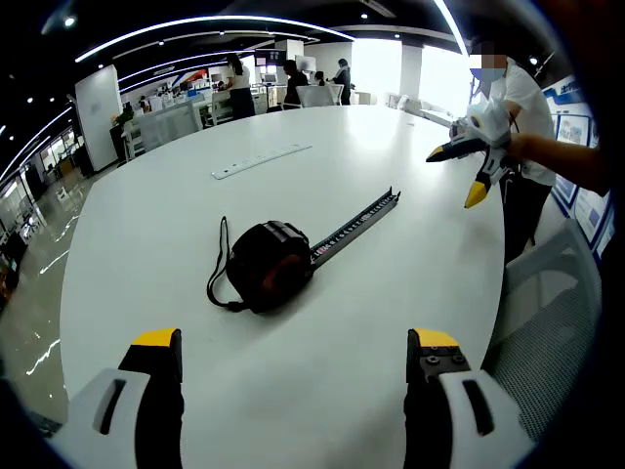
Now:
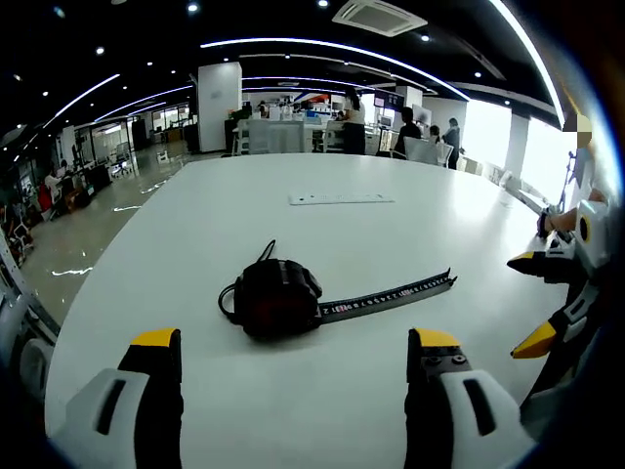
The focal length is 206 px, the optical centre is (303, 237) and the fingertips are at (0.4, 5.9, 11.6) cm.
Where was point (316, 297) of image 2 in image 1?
[308, 244]
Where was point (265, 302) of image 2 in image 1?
[270, 268]
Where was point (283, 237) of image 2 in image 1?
[230, 211]
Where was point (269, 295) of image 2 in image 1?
[272, 259]
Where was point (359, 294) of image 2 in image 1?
[330, 232]
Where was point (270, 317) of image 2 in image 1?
[276, 282]
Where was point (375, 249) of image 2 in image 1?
[317, 191]
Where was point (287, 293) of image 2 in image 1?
[287, 250]
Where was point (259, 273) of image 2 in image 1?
[252, 242]
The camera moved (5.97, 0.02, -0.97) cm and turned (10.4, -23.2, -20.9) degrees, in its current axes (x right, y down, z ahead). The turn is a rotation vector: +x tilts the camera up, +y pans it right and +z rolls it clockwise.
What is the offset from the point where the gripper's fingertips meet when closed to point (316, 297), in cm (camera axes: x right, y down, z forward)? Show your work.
In image 1: (308, 244)
Lens distortion: small
Without the rotation = (308, 244) rotated by (-10.4, 23.2, 20.9) degrees = (386, 302)
Disparity in x = 386 − 316 = 70 px
Pixels from centre = 386 − 303 = 83 px
Depth = (focal length × move right − pixels from centre × move ahead) ÷ disparity = (206 × 5.97 − 83 × (-0.97)) ÷ 70 = (1229.82 − (-80.51)) ÷ 70 = 1310.33 ÷ 70 = 18.7 cm
Right of the camera ≈ 1.2 cm
Down from the camera ≈ 5.6 cm
From the fingertips = (right, down, depth) − fingertips = (1.2, 5.6, 18.7) − (0.4, 5.9, 11.6) = (0.8, -0.3, 7.1) cm
Between the fingers? no
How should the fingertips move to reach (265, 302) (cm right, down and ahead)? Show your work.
In image 1: (270, 268)
Lens distortion: small
Without the rotation = (270, 268) rotated by (-10.4, 23.2, 20.9) degrees = (337, 309)
Disparity in x = 337 − 265 = 72 px
Pixels from centre = 337 − 303 = 34 px
Depth = (focal length × move right − pixels from centre × move ahead) ÷ disparity = (206 × 5.97 − 34 × (-0.97)) ÷ 72 = (1229.82 − (-32.98)) ÷ 72 = 1262.8 ÷ 72 = 17.5 cm
Right of the camera ≈ -3.4 cm
Down from the camera ≈ 5.7 cm
From the fingertips = (right, down, depth) − fingertips = (-3.4, 5.7, 17.5) − (0.4, 5.9, 11.6) = (-3.8, -0.2, 5.9) cm
Between the fingers? no
